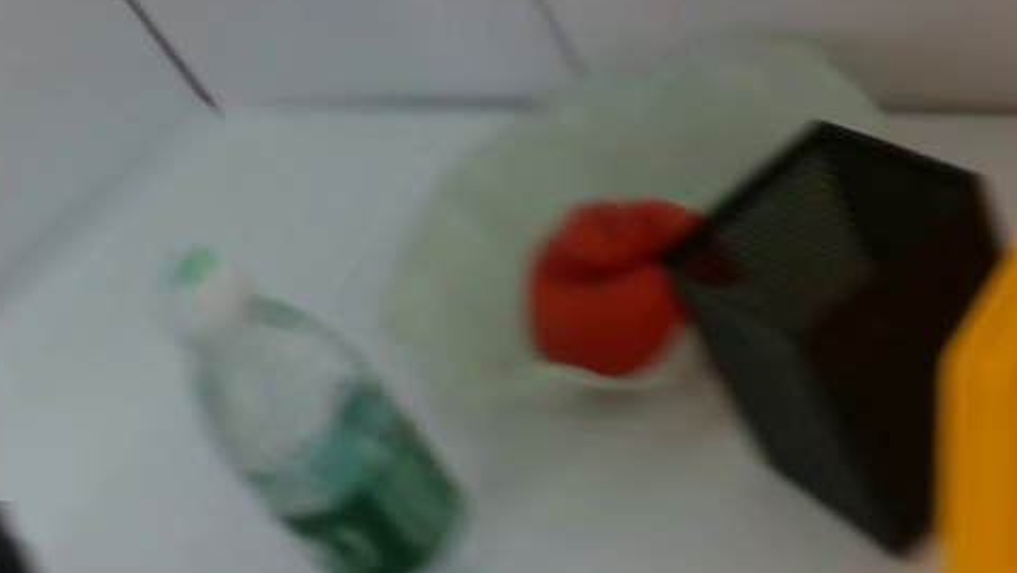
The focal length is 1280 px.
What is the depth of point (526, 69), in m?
0.747
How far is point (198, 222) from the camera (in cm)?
91.3
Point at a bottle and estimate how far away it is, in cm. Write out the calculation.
Pixel: (307, 424)
Edge pixels: (249, 483), (373, 376)
Apparent size = sqrt((373 - 249)^2 + (483 - 376)^2) = 164 px
Real size: about 5.6 cm
Distance from the camera = focal length * real size / apparent size = 1280 * 5.6 / 164 = 43.7 cm
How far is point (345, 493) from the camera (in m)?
0.446
